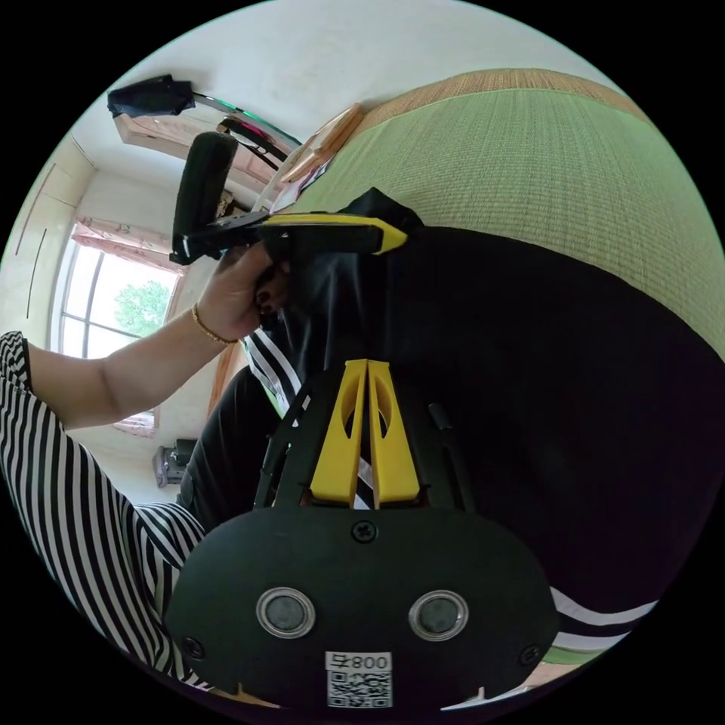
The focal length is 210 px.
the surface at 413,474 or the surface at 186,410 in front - the surface at 413,474
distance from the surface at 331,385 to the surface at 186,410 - 403 cm
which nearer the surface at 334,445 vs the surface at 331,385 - the surface at 334,445
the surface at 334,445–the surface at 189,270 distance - 356 cm
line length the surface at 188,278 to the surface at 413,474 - 360 cm
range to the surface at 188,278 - 223 cm
